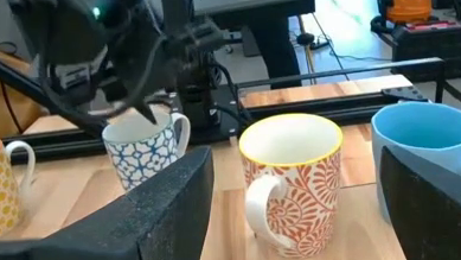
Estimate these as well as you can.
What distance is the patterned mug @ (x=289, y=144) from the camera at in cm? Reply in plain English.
Estimated at 34.4cm.

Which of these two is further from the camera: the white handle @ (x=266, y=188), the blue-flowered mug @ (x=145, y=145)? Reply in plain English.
The blue-flowered mug, it's more distant.

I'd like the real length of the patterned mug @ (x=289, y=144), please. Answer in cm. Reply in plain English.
I make the patterned mug @ (x=289, y=144) about 12.5cm.

